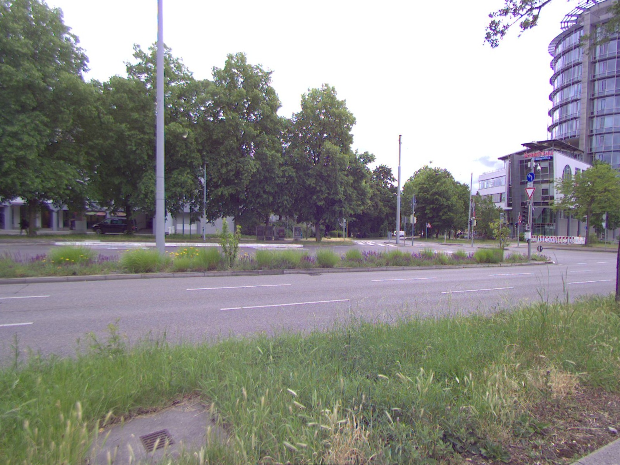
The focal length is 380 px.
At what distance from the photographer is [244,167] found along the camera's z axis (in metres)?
30.7

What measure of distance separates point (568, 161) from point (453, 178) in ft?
63.6

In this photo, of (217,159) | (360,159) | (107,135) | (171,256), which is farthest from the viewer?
(360,159)

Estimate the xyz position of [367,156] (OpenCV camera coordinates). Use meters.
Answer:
(5.41, -6.86, 35.94)

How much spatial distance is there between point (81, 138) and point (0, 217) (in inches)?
1192

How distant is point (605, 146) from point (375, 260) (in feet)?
266

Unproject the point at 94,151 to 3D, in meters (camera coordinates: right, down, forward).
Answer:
(-15.26, -5.49, 27.47)

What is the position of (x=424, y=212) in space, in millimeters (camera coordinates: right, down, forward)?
(18981, -3133, 62750)

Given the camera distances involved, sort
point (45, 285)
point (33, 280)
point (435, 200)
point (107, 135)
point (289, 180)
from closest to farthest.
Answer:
point (45, 285) < point (33, 280) < point (107, 135) < point (289, 180) < point (435, 200)

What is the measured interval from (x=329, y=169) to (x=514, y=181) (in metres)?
48.6

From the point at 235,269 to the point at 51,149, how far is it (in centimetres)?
2127

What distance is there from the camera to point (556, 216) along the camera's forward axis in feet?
238

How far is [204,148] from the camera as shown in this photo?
105ft

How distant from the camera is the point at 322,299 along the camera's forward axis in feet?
27.6

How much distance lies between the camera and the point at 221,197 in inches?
1284

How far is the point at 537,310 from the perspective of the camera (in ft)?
18.0

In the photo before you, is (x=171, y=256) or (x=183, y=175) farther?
(x=183, y=175)

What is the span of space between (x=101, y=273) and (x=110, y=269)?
1029 mm

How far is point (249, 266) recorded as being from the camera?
47.7ft

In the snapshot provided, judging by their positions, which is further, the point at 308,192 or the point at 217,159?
the point at 308,192

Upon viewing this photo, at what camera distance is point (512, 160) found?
65.7 meters

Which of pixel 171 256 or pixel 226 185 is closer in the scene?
pixel 171 256

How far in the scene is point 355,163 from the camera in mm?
35045
